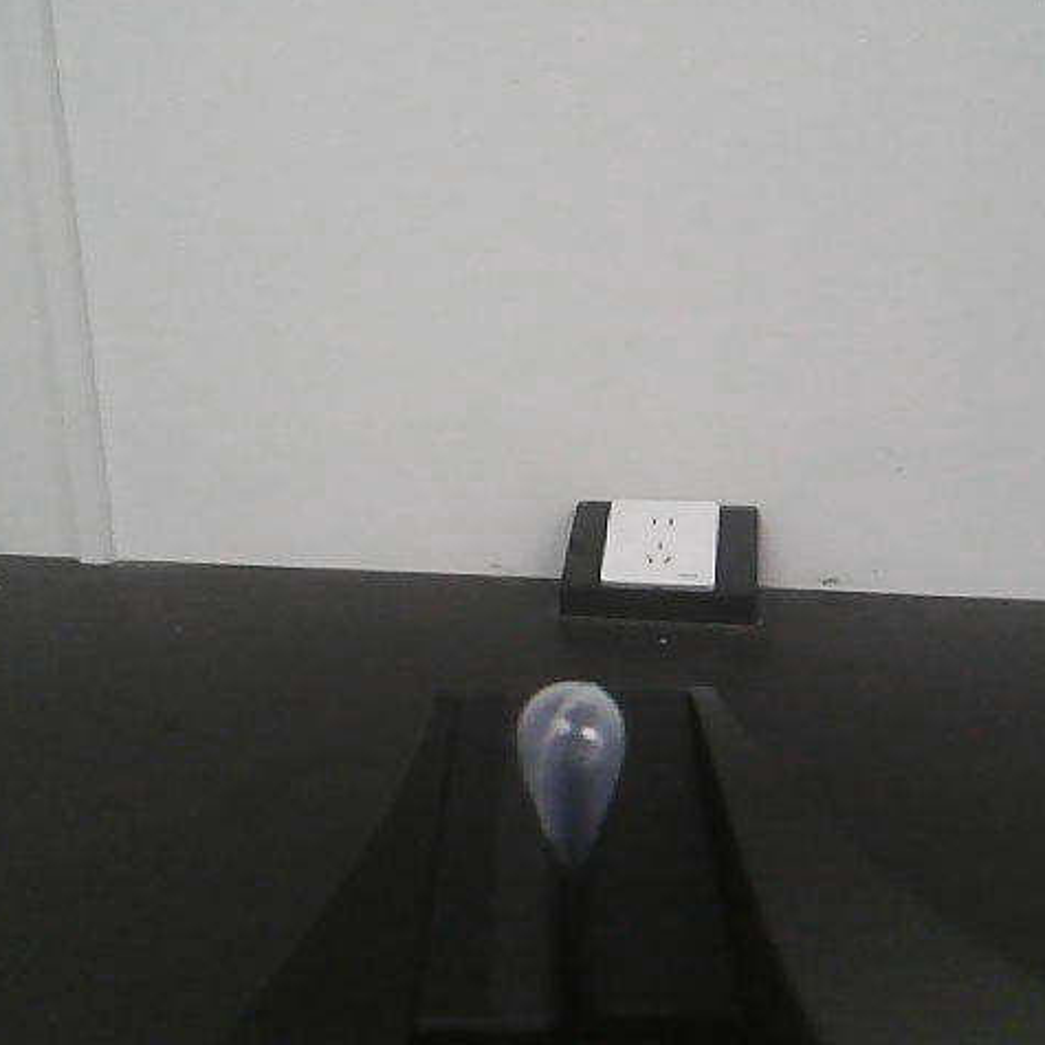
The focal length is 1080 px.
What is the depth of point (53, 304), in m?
0.926
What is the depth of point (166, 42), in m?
0.862
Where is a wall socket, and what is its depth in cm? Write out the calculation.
Position in the image: (663, 544)
Opposite edges: (605, 541), (717, 547)
Size in pixels = √((717 − 605)² + (547 − 541)²) = 112 px
Physical size ≈ 8.7 cm
Distance from the camera = focal length × physical size / size in pixels = 1080 × 8.7 / 112 = 83.9 cm
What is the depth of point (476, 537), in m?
0.916
